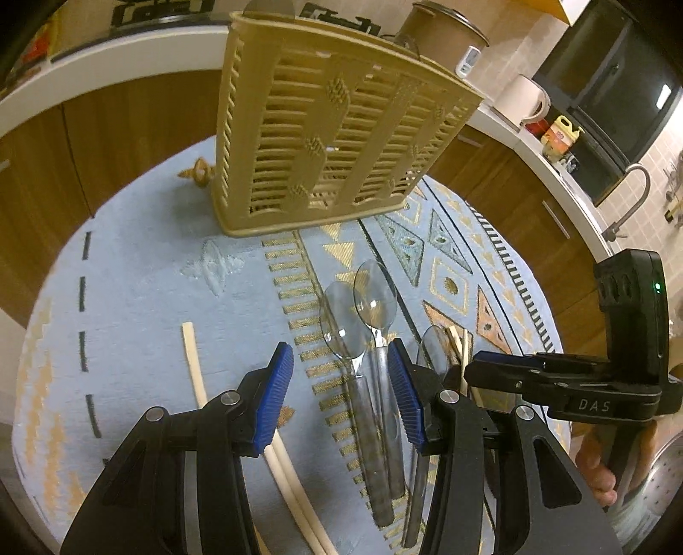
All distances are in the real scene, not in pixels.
How far from pixel [287, 121] is pixel [522, 351]?
roughly 301 mm
Please tell me whether pixel [432, 298] or pixel [149, 240] is farther from the camera.
pixel [432, 298]
I'd like the distance from the camera to pixel [281, 358].
roughly 106 mm
Depth order question: does pixel [249, 323] come after pixel [522, 351] going away from the camera? (Y/N)
N
